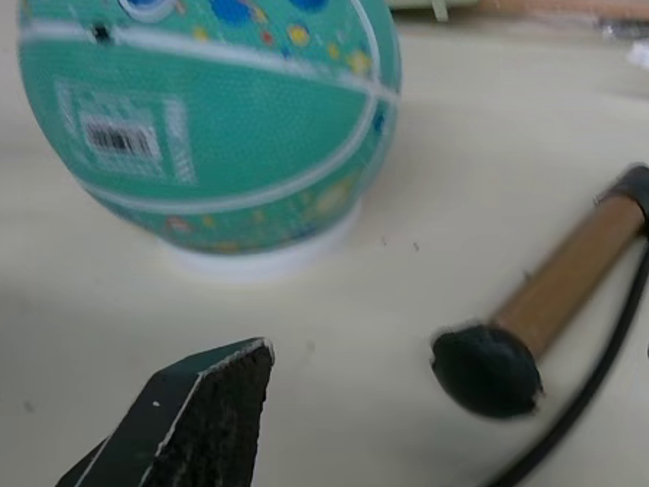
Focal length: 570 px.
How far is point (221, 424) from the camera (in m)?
0.077
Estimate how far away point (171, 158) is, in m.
0.218
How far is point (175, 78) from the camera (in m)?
0.204
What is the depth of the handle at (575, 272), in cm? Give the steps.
Actual size ≈ 2.4 cm
Edges: (554, 253), (594, 289)
Apparent size = √((594 − 554)² + (289 − 253)²) = 54 px
Distance from the camera = focal length × actual size ÷ apparent size = 570 × 2.4 ÷ 54 = 25.3 cm
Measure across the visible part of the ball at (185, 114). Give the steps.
Actual size ≈ 15.1 cm
Edges: (35, 114), (395, 114)
Apparent size = 395 − 35 = 360 px
